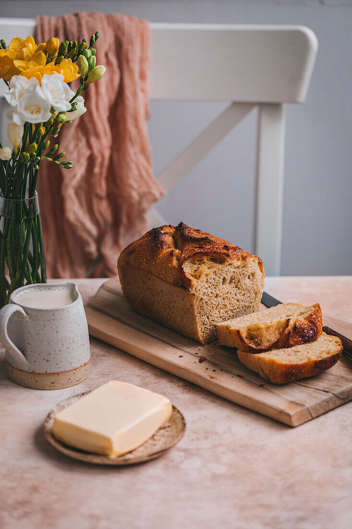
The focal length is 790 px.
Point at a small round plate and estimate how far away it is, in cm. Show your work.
Location: (129, 458)
Edges: (45, 435), (178, 441)
Apparent span = √((178 - 45)² + (441 - 435)²) = 133 px
Real span ≈ 13.4 cm
Depth = focal length · real span / apparent span = 790 · 13.4 / 133 = 79.6 cm
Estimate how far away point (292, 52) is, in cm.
141.2
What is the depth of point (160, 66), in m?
1.432
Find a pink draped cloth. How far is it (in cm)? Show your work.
Location: (100, 152)
Edges: (87, 274), (115, 14)
Apparent span = √((115 - 87)² + (274 - 14)²) = 262 px
Real span ≈ 49.1 cm
Depth = focal length · real span / apparent span = 790 · 49.1 / 262 = 148.0 cm
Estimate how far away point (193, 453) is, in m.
0.808
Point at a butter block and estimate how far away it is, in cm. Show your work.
Location: (112, 418)
Edges: (53, 432), (171, 406)
Apparent span = √((171 - 53)² + (432 - 406)²) = 121 px
Real span ≈ 12.1 cm
Depth = focal length · real span / apparent span = 790 · 12.1 / 121 = 79.0 cm
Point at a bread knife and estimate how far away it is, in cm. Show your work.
Location: (326, 329)
Edges: (261, 296), (351, 347)
Apparent span = √((351 - 261)² + (347 - 296)²) = 103 px
Real span ≈ 13.0 cm
Depth = focal length · real span / apparent span = 790 · 13.0 / 103 = 99.7 cm
